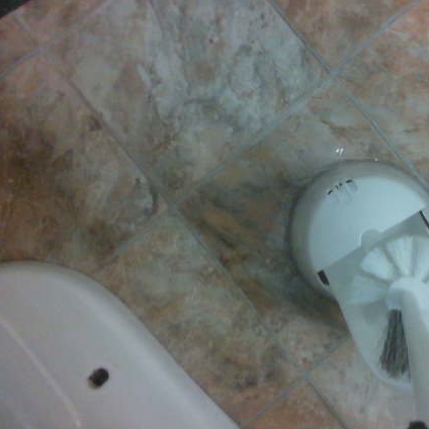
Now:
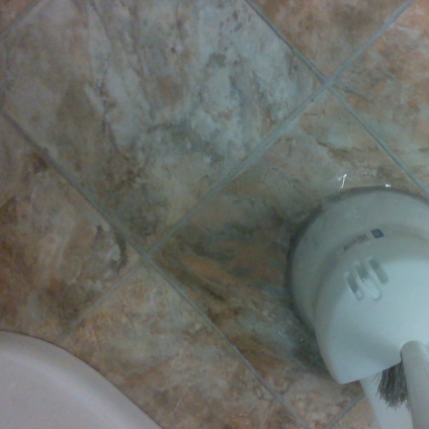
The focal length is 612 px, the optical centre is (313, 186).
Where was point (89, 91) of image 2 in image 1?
[141, 69]
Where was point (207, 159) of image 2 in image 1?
[230, 129]
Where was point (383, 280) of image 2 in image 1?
[355, 190]
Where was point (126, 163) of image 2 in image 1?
[165, 128]
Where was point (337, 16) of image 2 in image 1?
[343, 20]
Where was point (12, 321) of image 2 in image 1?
[57, 255]
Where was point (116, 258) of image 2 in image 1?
[149, 206]
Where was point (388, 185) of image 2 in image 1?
[376, 159]
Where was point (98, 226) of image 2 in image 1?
[137, 178]
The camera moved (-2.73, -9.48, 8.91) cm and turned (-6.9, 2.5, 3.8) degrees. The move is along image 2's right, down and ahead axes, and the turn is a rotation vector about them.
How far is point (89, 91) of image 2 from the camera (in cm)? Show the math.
Same point in image 1: (141, 69)
Lens distortion: small
Without the rotation = (141, 69) rotated by (6.9, -2.5, -3.8) degrees = (96, 2)
Shift in y = 2 - 91 = -89 px
Pixels from centre = 2 - 186 = -184 px
Depth = (focal length * move down - pixels from centre * move ahead) / shift = (612 * (-9.48) - (-184) * 8.91) / (-89) = (-5801.76 - (-1639.44)) / (-89) = -4162.32 / (-89) = 46.8 cm
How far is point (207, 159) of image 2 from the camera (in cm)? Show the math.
Same point in image 1: (230, 129)
Lens distortion: small
Without the rotation = (230, 129) rotated by (6.9, -2.5, -3.8) degrees = (195, 60)
Shift in y = 60 - 159 = -99 px
Pixels from centre = 60 - 186 = -126 px
Depth = (focal length * move down - pixels from centre * move ahead) / shift = (612 * (-9.48) - (-126) * 8.91) / (-99) = (-5801.76 - (-1122.66)) / (-99) = -4679.1 / (-99) = 47.3 cm
